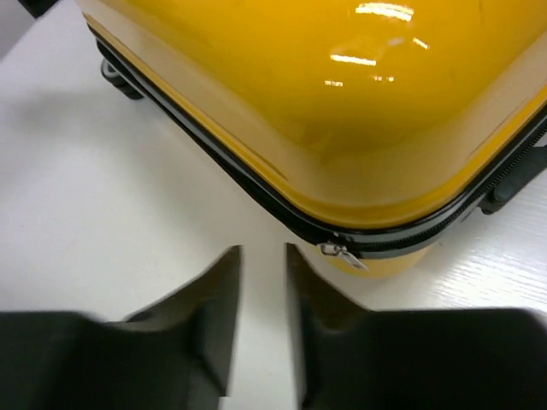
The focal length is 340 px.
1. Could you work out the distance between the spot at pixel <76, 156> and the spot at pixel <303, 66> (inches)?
16.7
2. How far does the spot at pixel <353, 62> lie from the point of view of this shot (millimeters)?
107
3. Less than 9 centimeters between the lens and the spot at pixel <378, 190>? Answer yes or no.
no
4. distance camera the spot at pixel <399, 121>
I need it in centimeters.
10.9
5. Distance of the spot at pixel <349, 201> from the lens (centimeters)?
14.9
